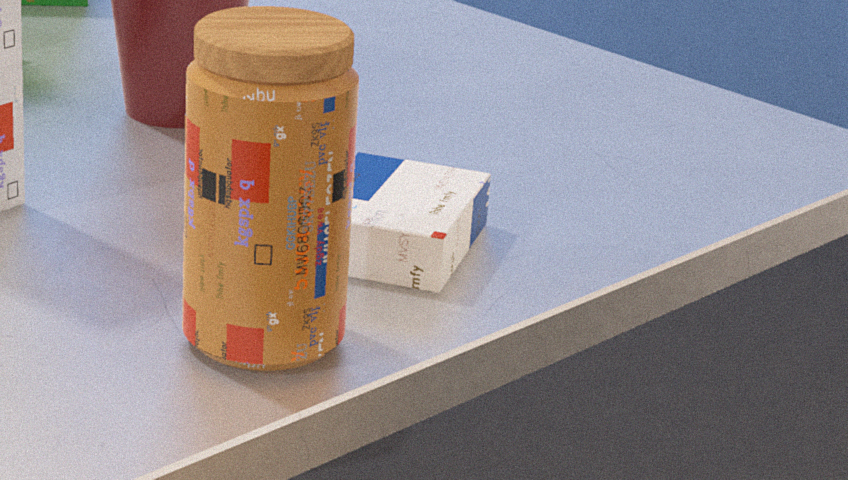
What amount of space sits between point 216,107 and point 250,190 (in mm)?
36

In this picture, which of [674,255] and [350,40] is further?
[674,255]

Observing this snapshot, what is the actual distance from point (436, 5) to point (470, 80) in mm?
173

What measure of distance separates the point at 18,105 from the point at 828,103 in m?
2.677

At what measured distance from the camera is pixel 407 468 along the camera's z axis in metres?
2.509

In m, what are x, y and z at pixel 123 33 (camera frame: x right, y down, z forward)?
(-0.170, -0.117, 1.013)

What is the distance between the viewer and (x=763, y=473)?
256.4 centimetres

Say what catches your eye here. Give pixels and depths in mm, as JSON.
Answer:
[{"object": "jar", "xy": [268, 185], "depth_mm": 721}]

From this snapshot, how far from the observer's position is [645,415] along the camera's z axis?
8.860 feet

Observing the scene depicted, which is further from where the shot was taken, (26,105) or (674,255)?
(26,105)

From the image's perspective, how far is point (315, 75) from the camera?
712 millimetres

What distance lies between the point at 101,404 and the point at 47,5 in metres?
0.574

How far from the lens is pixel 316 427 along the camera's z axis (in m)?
0.738

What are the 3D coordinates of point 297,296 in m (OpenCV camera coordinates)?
(-0.053, 0.024, 0.745)

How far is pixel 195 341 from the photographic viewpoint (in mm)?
763

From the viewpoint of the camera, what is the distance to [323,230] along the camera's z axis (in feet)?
2.428

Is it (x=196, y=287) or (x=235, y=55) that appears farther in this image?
(x=196, y=287)

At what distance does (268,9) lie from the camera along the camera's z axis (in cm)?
75.5
